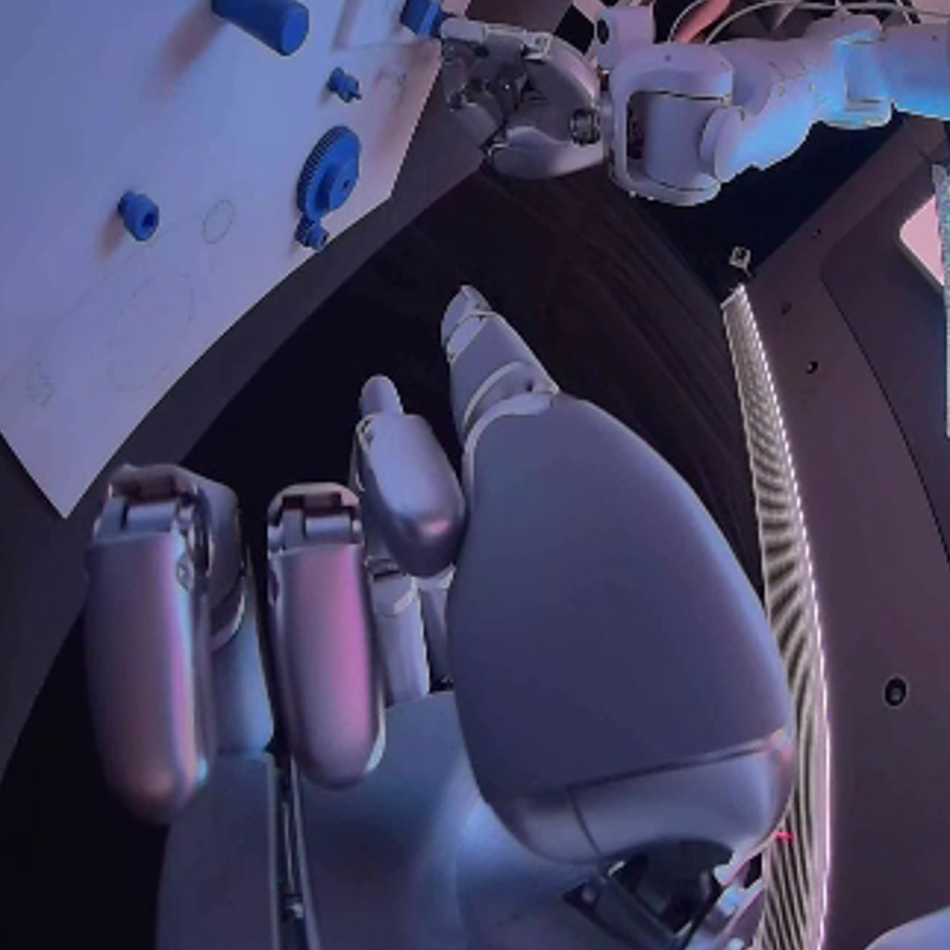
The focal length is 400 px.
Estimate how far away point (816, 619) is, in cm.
102.4
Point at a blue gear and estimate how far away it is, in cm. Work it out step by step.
Pixel: (333, 169)
Edge pixels: (297, 240), (352, 130)
Size in the image = √((352 - 297)² + (240 - 130)²) = 123 px
True size ≈ 7.8 cm
Distance from the camera = focal length · true size / size in the image = 400 · 7.8 / 123 = 25.4 cm
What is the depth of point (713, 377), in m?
1.830
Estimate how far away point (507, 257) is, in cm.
119.8
